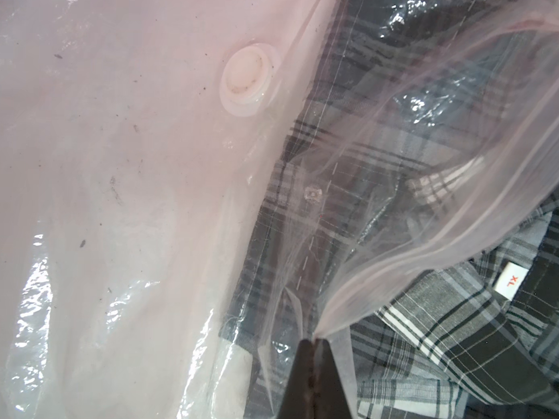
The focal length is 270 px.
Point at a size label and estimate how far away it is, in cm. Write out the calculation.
Position in the image: (513, 275)
Edges: (501, 294), (519, 265)
Apparent span = √((519 − 501)² + (294 − 265)²) = 34 px
Physical span ≈ 2.0 cm
Distance from the camera = focal length × physical span / apparent span = 270 × 2.0 / 34 = 15.9 cm
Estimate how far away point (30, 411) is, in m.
0.214
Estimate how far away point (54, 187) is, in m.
0.220
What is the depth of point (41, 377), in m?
0.214
